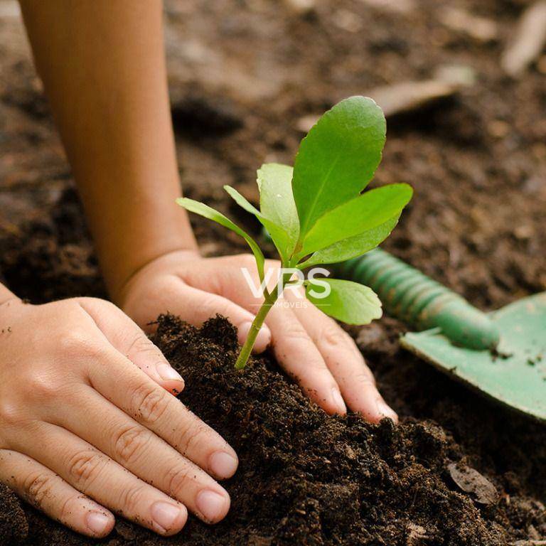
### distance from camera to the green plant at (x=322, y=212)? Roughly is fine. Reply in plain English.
I'd say 39 cm.

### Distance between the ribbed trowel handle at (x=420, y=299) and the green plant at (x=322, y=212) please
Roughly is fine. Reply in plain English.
18 cm or so.

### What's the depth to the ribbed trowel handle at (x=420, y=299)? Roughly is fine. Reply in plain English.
Roughly 55 cm.

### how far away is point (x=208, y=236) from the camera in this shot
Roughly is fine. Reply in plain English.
Its depth is about 65 cm.

